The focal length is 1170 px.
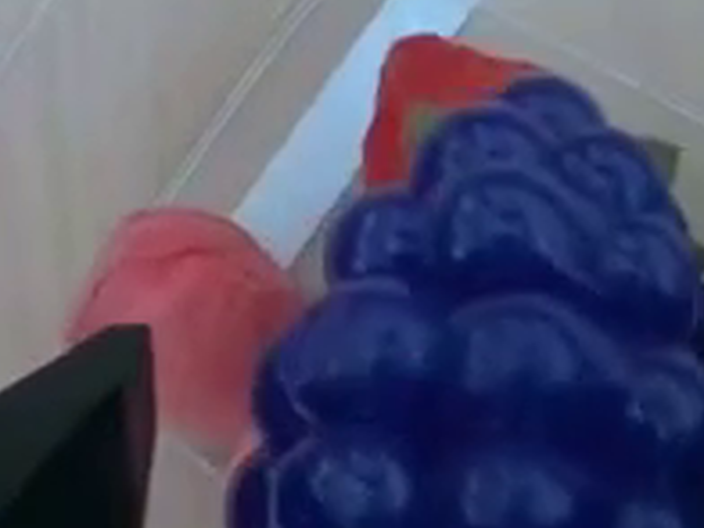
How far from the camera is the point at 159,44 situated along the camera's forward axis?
18.2cm

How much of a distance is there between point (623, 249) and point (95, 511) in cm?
5.0

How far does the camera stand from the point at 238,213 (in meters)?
0.173

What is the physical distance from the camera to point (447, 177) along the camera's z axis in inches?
4.29

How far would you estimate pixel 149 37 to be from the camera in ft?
0.597

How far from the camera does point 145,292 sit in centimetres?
14.9

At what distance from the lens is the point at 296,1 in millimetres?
180

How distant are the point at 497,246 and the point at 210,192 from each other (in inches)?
3.20

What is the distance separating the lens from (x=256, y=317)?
149 millimetres

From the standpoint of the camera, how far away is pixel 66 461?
81 mm

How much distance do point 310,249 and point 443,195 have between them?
65mm

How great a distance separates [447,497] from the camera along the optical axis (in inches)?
3.70

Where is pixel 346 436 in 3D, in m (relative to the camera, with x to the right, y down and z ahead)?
(-0.001, 0.014, 0.098)

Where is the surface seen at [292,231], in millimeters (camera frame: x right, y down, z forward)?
(-9, -5, 171)

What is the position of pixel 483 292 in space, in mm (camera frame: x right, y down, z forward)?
(11, 2, 102)

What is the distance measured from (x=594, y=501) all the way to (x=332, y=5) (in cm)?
10.6
